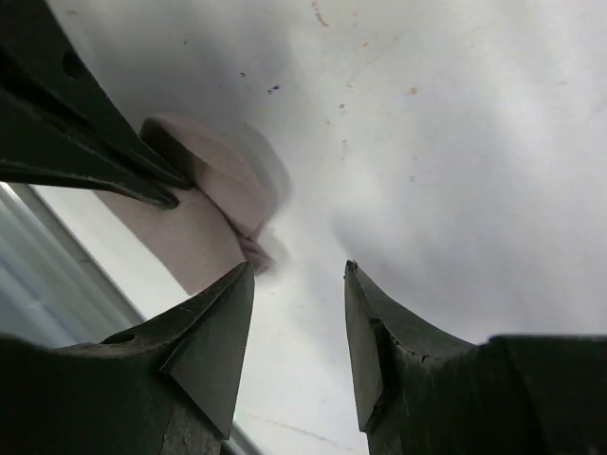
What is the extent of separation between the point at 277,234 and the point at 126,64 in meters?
0.117

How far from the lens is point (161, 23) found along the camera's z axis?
6.81 inches

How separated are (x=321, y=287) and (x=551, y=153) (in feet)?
0.438

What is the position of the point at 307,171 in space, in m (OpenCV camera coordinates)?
(-0.002, -0.028, 0.188)

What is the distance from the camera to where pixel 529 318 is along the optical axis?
0.637 feet

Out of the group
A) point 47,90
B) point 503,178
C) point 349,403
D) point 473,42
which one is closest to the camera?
point 47,90

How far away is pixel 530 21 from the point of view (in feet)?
0.451

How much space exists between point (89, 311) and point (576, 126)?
329mm

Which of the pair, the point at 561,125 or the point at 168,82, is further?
the point at 168,82

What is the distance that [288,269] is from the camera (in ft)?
0.723

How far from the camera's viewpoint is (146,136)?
0.579 feet

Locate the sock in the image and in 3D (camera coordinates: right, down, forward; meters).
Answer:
(213, 223), at (-0.049, -0.001, 0.190)

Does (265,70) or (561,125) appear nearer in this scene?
(561,125)

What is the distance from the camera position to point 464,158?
166 millimetres

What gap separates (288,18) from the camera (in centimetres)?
15.8

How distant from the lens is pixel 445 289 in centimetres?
19.9

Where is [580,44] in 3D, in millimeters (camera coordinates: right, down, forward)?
(100, -67, 137)

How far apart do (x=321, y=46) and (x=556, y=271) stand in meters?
0.153
